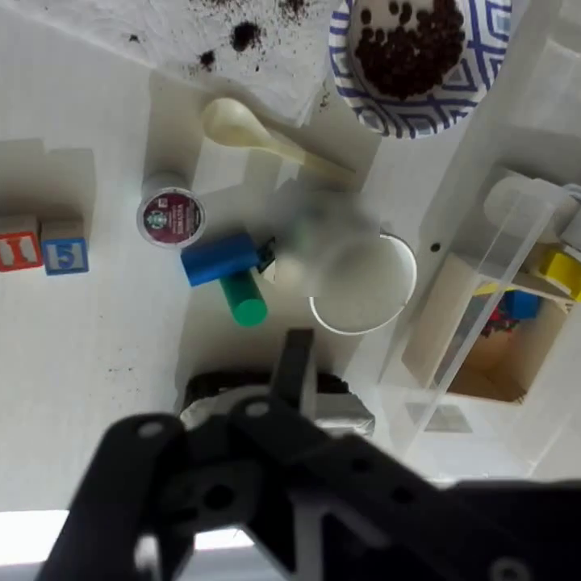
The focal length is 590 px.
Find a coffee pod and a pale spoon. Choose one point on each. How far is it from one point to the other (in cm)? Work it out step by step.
Coffee pod: at (170, 218), depth ≈ 43.5 cm
Pale spoon: at (243, 128), depth ≈ 45.7 cm
Offset in the image plane ≈ 8.7 cm
Depth offset = 45.7 − 43.5 = 2.2 cm
Straight-line distance = √(offset in the image plane² + depth offset²) = √(8.7² + 2.2²) = 9.0 cm
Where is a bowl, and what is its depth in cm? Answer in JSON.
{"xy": [485, 57], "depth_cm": 47.5}
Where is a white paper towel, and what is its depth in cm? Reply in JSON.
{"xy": [106, 25], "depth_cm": 39.6}
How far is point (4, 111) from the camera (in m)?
0.40
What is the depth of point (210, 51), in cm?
42.7
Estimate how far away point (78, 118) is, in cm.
41.9
